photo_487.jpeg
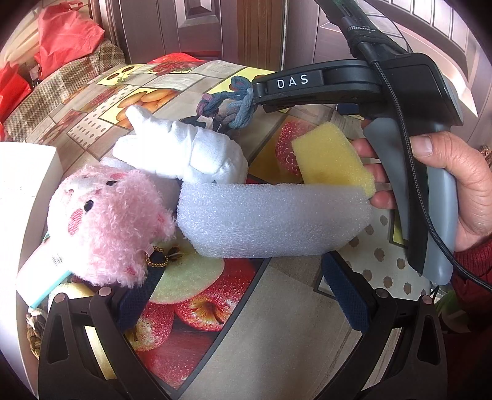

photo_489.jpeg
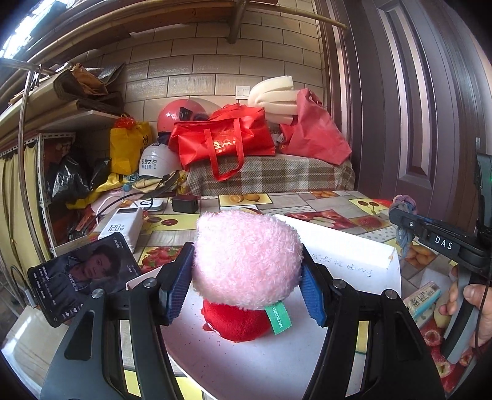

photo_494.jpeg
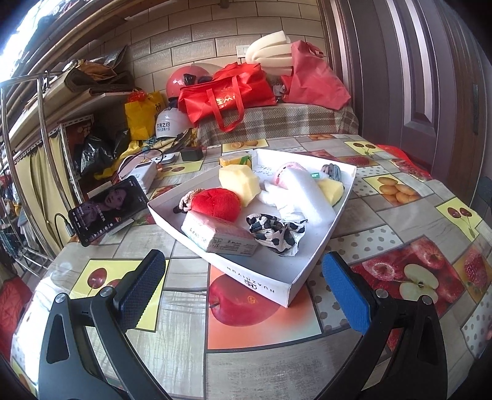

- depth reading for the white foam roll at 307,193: 0.239m
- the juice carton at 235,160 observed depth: 0.306m
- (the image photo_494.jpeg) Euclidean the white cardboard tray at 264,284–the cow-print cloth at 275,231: 0.059m
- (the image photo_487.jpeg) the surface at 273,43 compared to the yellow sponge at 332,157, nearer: the yellow sponge at 332,157
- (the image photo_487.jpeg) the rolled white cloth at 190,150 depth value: 0.094m
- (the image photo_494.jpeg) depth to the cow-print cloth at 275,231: 0.193m
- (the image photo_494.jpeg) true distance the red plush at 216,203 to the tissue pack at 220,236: 0.082m
